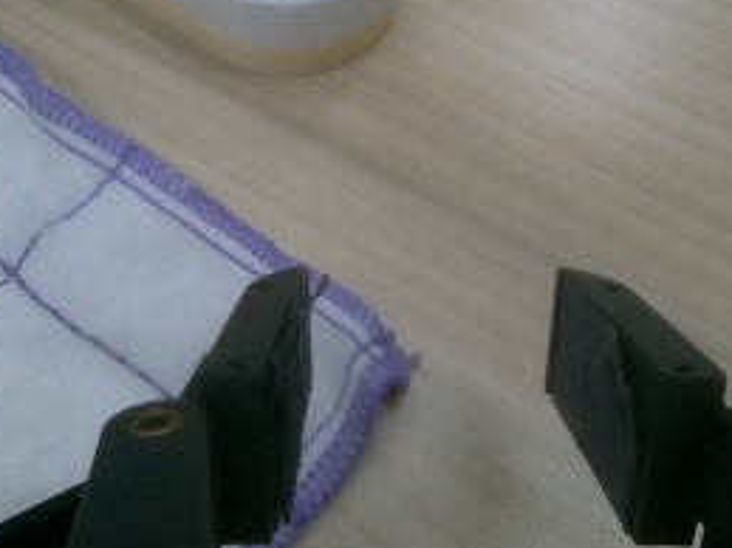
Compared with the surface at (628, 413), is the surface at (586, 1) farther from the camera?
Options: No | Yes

Yes

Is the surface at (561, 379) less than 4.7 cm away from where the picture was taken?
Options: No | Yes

No

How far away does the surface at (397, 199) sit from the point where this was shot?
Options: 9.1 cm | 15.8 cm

15.8 cm

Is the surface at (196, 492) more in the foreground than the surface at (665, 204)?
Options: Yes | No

Yes

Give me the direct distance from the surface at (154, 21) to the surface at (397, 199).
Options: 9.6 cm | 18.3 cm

9.6 cm

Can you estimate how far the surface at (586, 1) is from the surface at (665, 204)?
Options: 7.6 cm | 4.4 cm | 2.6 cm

7.6 cm

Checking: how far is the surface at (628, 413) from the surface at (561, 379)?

2.3 cm

